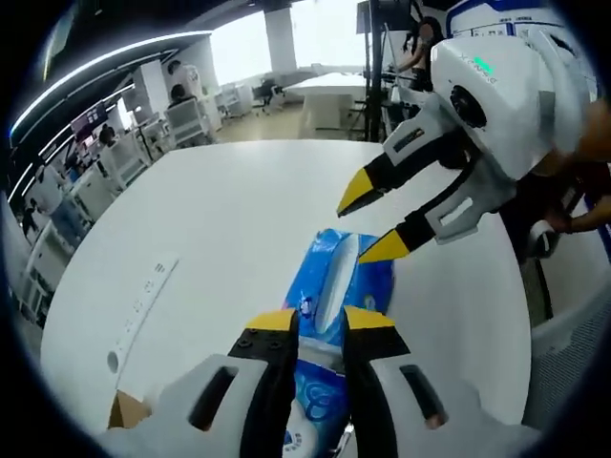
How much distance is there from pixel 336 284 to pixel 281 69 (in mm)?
4907

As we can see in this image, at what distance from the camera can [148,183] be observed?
52.6cm

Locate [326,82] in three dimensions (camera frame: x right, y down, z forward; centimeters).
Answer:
(13.4, -144.1, 174.8)

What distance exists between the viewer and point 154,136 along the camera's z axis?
2587mm

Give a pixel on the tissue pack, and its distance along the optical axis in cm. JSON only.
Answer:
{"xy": [336, 286], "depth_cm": 17.2}

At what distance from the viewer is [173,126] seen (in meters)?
1.93

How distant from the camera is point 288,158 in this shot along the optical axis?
1.568 ft

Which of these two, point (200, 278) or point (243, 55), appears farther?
point (243, 55)

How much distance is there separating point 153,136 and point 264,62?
9.542 feet

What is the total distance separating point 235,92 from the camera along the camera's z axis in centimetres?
346.8

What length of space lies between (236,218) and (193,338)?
0.712 feet

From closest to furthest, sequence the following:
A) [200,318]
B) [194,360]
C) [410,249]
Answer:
[410,249] → [194,360] → [200,318]

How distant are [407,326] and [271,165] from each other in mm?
428

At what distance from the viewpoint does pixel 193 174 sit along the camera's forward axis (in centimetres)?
49.9

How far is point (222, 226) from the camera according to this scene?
33.1cm

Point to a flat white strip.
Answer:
(141, 310)

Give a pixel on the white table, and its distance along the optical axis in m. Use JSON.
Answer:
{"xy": [220, 219], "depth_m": 0.344}

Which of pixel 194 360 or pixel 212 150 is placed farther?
pixel 212 150

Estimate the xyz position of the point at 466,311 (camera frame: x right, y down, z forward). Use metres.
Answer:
(0.191, 0.114, 0.182)

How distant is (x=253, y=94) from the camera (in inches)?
138.42
